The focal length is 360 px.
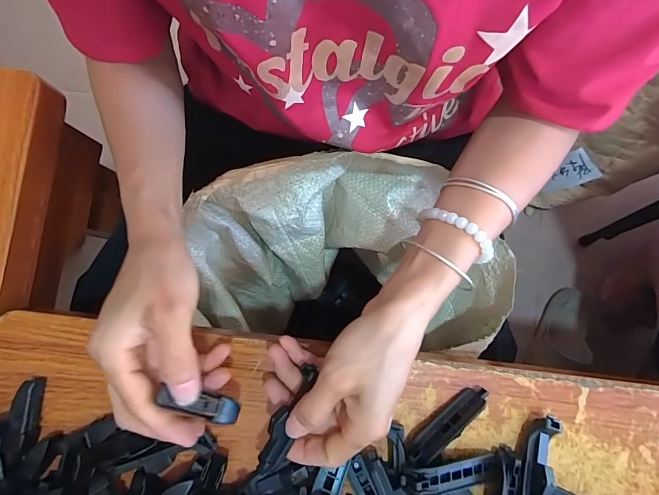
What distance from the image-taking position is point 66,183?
1.239 feet

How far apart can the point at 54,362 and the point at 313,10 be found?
0.313 meters

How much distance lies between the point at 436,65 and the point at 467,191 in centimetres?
9.3

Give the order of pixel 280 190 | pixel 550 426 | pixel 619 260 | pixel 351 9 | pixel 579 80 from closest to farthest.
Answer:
pixel 351 9, pixel 579 80, pixel 550 426, pixel 280 190, pixel 619 260

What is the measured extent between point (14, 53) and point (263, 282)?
3.759 feet

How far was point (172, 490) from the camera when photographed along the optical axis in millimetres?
244

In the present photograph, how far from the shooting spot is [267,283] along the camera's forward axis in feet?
1.393

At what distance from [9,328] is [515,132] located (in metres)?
0.416

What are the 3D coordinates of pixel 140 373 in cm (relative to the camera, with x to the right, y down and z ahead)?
(-11.2, 7.5, 21.4)

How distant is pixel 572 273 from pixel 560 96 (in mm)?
773

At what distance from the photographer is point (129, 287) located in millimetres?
214

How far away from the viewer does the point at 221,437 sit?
275 millimetres

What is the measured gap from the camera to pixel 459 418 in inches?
10.23

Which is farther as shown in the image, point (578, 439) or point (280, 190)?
point (280, 190)

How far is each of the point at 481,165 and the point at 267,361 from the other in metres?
0.219

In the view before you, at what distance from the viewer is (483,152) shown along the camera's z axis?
269 mm

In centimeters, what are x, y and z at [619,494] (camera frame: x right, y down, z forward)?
(21.0, 17.9, 26.2)

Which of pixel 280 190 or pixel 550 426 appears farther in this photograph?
pixel 280 190

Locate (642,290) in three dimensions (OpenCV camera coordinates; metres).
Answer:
(0.697, 0.097, 0.808)

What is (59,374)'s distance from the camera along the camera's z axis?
0.282m

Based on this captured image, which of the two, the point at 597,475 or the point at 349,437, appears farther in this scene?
the point at 597,475

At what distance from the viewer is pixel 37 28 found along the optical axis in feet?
3.402

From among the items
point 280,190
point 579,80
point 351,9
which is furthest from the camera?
point 280,190
